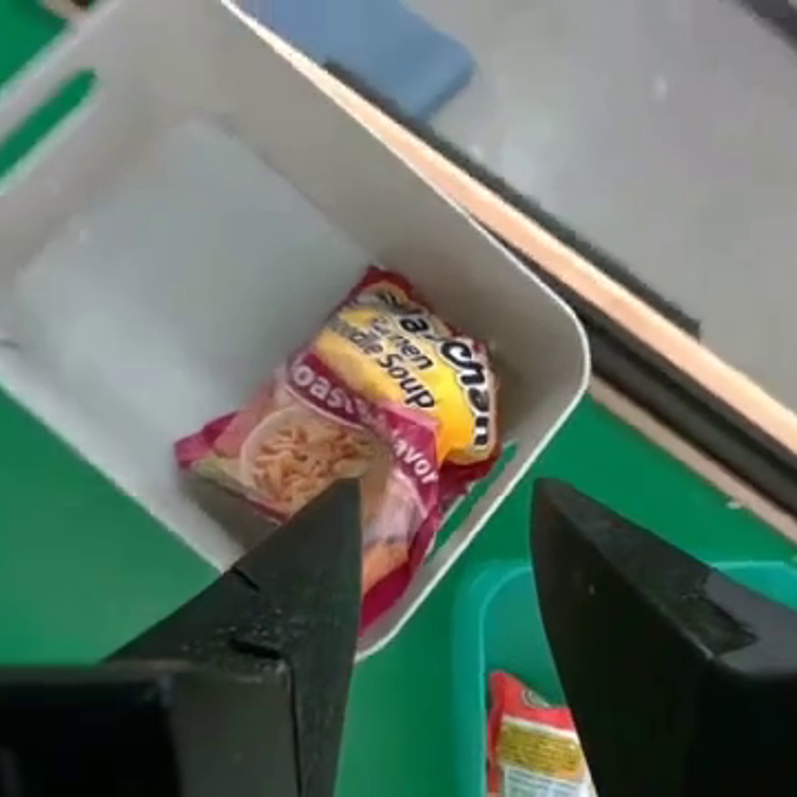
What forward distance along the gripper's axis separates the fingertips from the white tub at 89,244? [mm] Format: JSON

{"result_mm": 195}

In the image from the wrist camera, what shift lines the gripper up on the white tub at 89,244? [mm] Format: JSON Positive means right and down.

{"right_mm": -134, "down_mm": -11}

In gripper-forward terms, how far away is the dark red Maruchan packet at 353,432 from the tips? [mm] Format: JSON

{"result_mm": 127}

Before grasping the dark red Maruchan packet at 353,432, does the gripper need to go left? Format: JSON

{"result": true}

